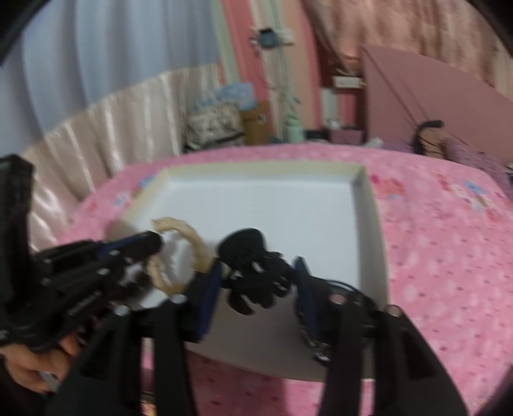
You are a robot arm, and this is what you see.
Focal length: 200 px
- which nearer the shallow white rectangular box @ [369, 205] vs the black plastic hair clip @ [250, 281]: black plastic hair clip
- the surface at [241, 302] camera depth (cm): 10.7
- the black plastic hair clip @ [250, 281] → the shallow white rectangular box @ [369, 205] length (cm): 16.1
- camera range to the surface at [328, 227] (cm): 20.5
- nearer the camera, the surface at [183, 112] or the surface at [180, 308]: surface at [180, 308]
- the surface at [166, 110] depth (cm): 56.6
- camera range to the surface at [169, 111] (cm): 57.1
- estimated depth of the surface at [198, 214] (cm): 26.3
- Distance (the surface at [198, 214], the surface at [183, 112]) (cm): 59.2
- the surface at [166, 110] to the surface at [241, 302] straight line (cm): 67.7
